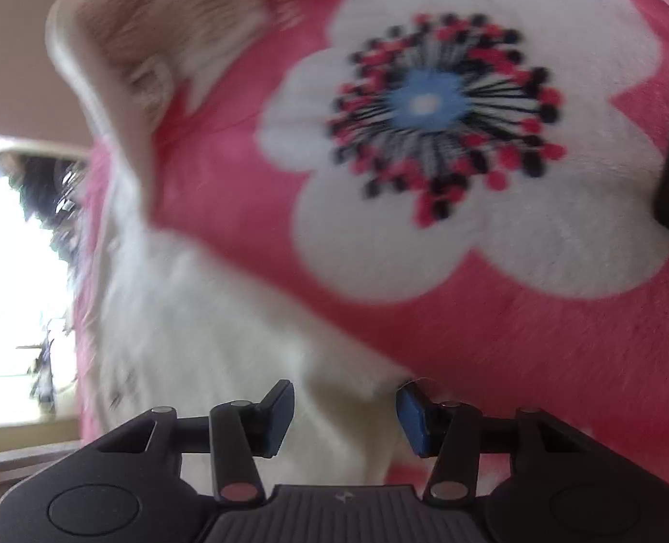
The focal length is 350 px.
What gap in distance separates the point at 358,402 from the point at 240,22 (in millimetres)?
316

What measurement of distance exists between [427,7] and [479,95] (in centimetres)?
7.0

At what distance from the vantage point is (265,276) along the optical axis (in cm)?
21.5

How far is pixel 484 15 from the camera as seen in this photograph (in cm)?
13.3

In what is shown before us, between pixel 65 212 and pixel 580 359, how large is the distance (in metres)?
2.397

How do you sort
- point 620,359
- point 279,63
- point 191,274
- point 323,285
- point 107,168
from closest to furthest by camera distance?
point 620,359 → point 323,285 → point 279,63 → point 191,274 → point 107,168

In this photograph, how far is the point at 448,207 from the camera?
0.144m

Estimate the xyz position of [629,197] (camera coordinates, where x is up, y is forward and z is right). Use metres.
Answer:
(0.030, 0.097, 0.107)

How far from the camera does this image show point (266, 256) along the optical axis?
0.715 feet

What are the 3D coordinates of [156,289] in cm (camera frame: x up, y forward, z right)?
(-1.5, 32.2, -17.4)

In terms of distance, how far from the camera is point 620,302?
0.099 meters

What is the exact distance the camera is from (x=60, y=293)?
2.590 m

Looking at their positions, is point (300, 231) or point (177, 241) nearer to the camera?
point (300, 231)

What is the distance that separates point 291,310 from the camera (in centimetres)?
19.4

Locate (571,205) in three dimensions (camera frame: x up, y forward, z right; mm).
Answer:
(27, 112, 88)

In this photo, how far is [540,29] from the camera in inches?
4.51

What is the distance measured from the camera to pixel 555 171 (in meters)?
0.116

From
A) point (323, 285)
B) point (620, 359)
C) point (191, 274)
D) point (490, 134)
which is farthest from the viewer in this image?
point (191, 274)

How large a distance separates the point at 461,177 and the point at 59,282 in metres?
3.526

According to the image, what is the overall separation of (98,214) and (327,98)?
0.531 meters

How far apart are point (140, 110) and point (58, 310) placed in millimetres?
3204

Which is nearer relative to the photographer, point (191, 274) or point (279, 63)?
point (279, 63)

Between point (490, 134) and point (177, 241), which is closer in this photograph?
point (490, 134)
